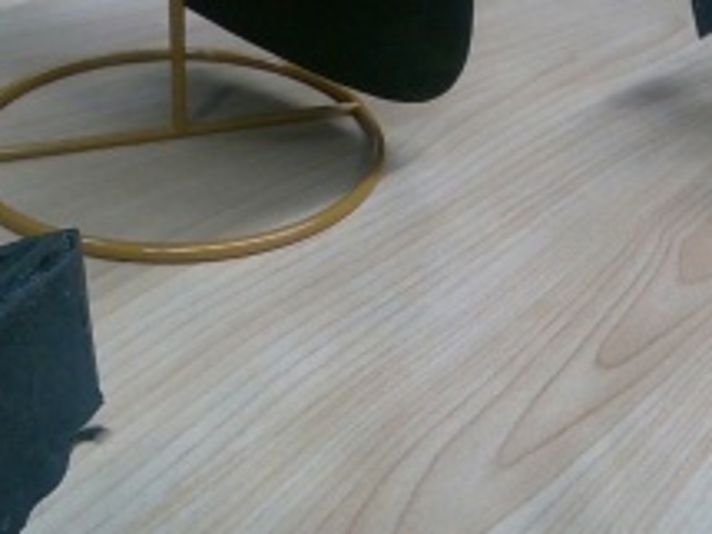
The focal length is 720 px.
From where the camera is, is the point at <630, 412> the more distant one compared to the point at <551, 147>?
no

Report the point-to-point distance between the point at <630, 412> and the point at <140, 190>.
17.3 centimetres

does the camera sit more than 40 centimetres from the point at <38, 519>
no

Where along the depth axis is the point at <359, 273>, counting from the camera?
22.8 centimetres

